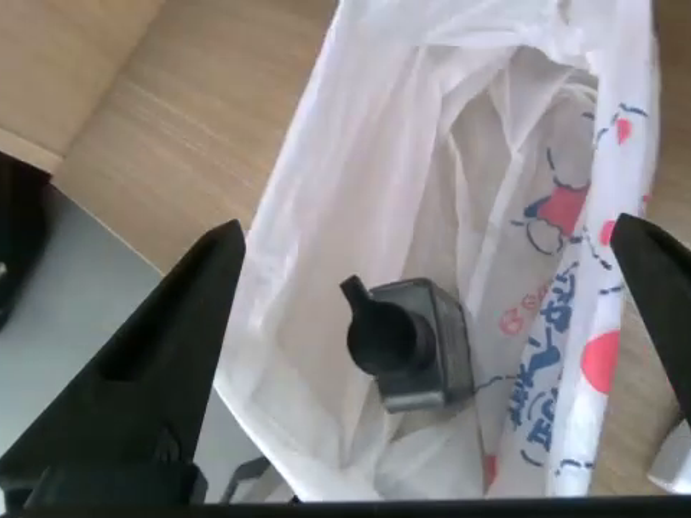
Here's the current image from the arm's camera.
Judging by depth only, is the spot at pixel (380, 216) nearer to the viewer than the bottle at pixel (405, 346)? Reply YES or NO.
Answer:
NO
